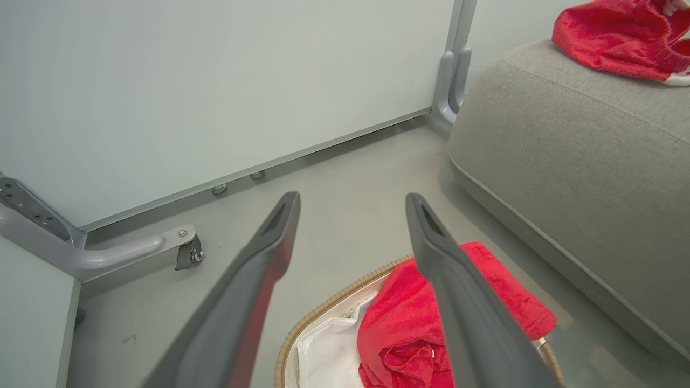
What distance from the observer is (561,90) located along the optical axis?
14.29 inches

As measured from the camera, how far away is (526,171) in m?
0.419

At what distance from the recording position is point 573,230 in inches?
15.12

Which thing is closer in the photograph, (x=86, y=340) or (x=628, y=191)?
(x=628, y=191)

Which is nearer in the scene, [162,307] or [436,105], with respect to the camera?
[162,307]

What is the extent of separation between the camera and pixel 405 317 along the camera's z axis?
0.329 meters

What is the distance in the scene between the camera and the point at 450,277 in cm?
7.2

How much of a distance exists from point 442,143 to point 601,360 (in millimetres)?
590

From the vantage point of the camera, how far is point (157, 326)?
465 mm

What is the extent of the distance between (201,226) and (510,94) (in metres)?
0.690

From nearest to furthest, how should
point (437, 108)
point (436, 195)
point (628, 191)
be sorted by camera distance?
point (628, 191), point (436, 195), point (437, 108)

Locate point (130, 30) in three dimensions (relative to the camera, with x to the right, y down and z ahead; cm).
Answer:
(-32.8, -23.5, 37.9)

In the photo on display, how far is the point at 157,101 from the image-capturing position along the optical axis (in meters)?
0.456

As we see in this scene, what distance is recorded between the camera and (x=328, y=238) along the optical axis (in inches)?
22.96

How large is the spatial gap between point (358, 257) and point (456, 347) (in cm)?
49.7

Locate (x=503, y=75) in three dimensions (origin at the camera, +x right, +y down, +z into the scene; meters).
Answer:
(0.263, -0.183, 0.429)

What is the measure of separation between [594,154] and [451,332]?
1.337 feet
